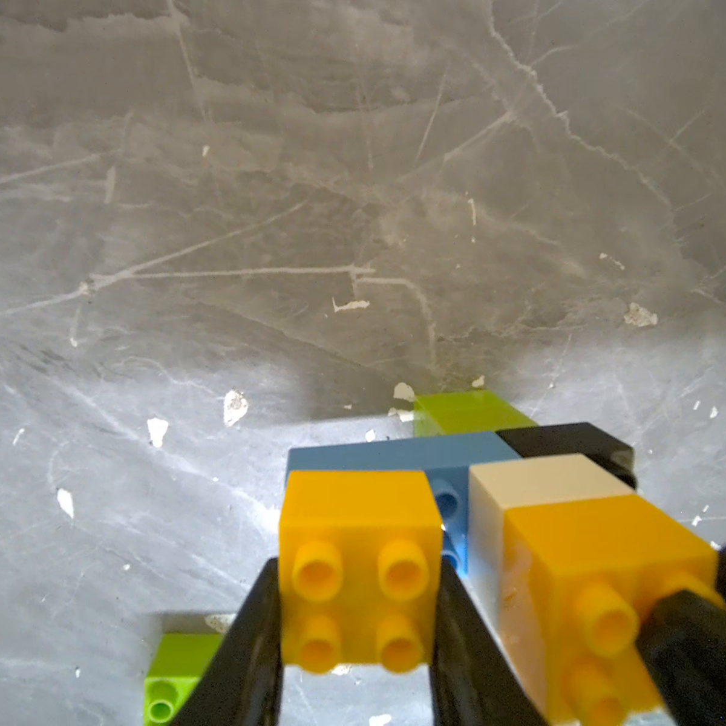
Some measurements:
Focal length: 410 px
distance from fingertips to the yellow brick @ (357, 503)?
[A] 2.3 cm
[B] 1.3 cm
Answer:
[A] 2.3 cm
